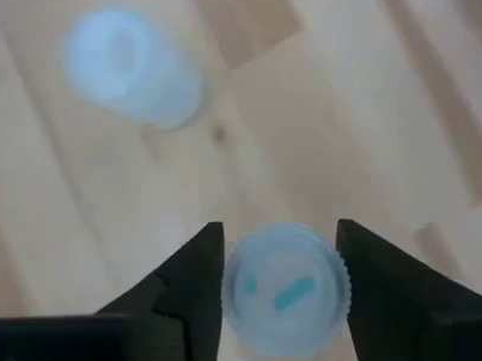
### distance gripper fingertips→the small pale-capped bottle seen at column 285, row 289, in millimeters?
19 millimeters

